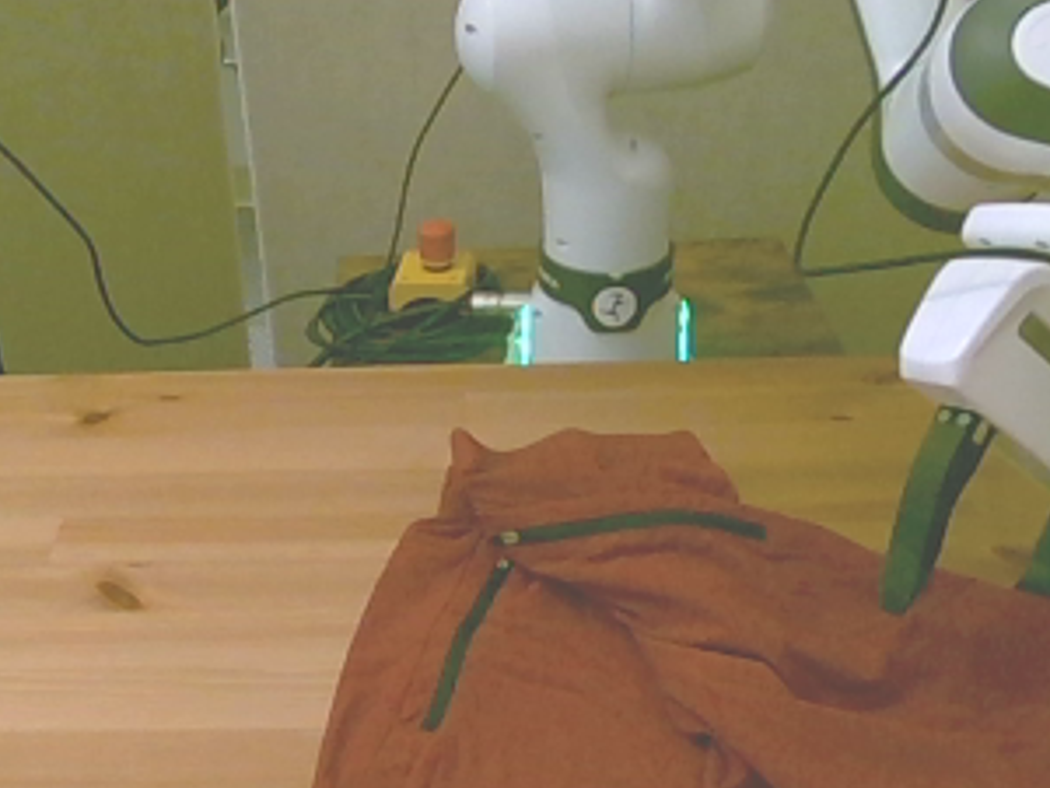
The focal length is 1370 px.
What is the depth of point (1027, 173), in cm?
70.0
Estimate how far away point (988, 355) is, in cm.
63.2
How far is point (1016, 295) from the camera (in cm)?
62.7
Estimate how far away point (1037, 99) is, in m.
0.652
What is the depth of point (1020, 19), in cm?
65.7
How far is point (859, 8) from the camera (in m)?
0.803
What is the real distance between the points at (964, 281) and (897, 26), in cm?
22.5
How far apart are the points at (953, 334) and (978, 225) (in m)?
0.072
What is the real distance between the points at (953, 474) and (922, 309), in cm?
8.0
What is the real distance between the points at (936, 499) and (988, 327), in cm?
8.4
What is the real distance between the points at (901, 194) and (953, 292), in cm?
16.7
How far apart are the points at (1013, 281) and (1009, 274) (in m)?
0.004
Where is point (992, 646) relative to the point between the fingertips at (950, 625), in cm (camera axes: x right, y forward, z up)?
3.0, 2.2, -1.3
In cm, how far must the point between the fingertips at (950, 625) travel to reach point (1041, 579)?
6.0
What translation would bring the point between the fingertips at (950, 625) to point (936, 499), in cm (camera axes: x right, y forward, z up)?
-1.9, -3.0, 6.3
